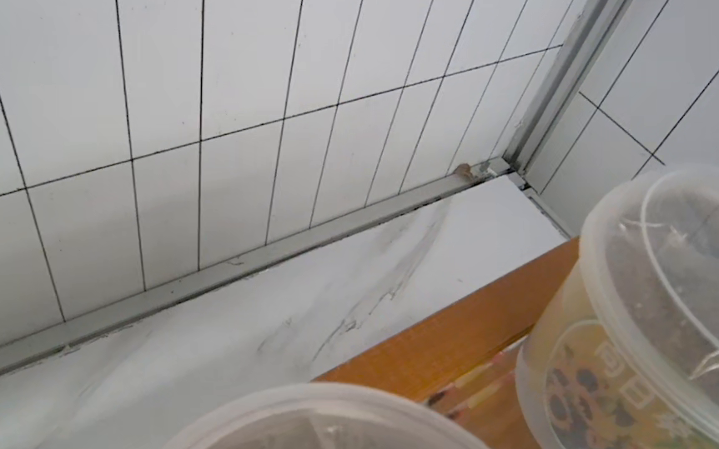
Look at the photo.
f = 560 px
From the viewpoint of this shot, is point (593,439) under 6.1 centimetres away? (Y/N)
N
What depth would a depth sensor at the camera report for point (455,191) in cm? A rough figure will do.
69 centimetres
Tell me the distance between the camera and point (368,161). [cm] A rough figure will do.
60 centimetres
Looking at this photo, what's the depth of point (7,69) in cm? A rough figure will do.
30 centimetres
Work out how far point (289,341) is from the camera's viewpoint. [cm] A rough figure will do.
49 centimetres
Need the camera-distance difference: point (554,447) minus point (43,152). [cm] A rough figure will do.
-19 centimetres
